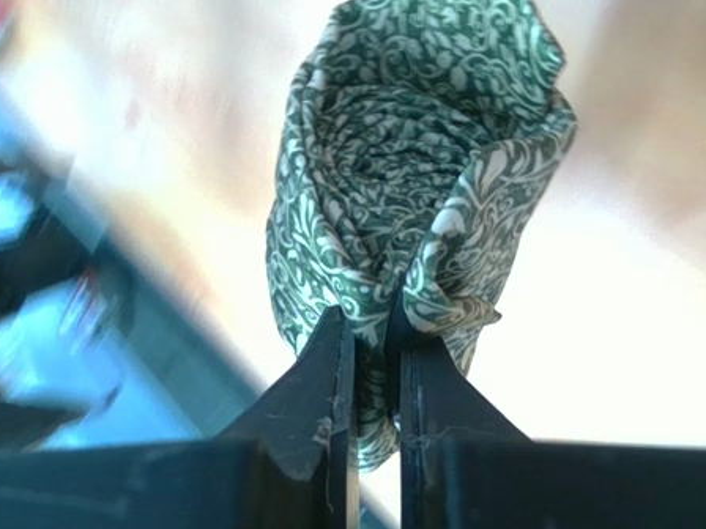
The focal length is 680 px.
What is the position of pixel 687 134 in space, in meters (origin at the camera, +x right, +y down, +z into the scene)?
(0.096, -0.037, 0.188)

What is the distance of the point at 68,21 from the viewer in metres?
0.495

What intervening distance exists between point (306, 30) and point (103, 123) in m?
0.272

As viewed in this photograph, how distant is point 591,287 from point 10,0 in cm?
55.1

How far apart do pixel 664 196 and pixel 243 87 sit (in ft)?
0.747

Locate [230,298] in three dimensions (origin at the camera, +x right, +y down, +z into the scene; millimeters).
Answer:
(-81, 22, 459)

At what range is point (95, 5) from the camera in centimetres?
45.3

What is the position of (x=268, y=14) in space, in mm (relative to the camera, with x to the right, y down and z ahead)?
(-39, -116, 315)

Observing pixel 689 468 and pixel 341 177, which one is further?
pixel 341 177

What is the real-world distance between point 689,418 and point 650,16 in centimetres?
13.0

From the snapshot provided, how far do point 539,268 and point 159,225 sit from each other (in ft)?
1.093

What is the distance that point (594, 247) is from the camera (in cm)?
22.6

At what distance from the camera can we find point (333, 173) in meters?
0.135

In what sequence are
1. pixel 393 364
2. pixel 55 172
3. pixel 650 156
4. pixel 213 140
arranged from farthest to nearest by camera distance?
1. pixel 55 172
2. pixel 213 140
3. pixel 650 156
4. pixel 393 364

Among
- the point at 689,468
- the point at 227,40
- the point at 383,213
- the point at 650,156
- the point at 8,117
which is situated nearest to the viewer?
the point at 689,468

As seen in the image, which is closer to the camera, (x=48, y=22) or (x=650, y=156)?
(x=650, y=156)

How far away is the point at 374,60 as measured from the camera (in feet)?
0.484

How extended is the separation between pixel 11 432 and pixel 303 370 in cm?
18.3

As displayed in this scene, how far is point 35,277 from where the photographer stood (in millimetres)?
590

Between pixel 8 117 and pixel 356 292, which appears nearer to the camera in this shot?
pixel 356 292

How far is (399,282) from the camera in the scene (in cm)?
12.1

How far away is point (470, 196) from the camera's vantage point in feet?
0.354

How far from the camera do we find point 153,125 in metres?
0.452
